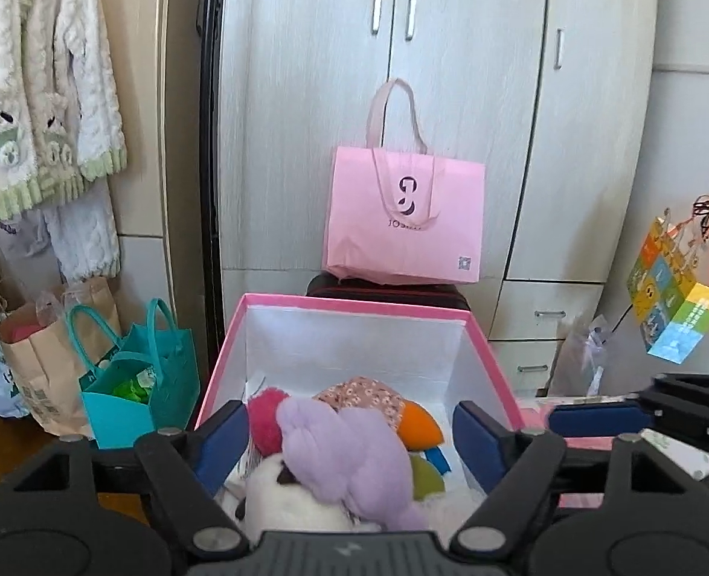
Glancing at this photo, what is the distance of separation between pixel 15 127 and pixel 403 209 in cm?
76.6

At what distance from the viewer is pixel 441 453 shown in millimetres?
350

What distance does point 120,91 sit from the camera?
2.977 feet

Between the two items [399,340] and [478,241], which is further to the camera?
[478,241]

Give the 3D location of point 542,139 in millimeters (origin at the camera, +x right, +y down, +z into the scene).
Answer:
(443, -353, 961)

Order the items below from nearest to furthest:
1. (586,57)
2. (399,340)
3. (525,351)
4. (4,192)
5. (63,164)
(399,340) → (4,192) → (63,164) → (586,57) → (525,351)

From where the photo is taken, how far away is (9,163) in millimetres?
597

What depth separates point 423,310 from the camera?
0.395 metres

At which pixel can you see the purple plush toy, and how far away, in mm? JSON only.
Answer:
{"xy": [347, 450], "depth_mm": 242}

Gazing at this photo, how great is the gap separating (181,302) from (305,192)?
51.2 centimetres

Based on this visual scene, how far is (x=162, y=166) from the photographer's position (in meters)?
1.009

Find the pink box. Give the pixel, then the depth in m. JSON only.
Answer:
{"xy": [486, 354], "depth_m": 0.346}

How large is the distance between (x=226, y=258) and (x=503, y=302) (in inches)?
28.12

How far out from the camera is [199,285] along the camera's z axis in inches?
49.55

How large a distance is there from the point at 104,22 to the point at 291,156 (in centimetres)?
53.9

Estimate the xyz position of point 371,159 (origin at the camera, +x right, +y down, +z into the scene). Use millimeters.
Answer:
(35, -260, 889)

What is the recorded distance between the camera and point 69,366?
33.27 inches

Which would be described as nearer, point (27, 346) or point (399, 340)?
point (399, 340)

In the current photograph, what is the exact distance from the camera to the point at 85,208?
937mm
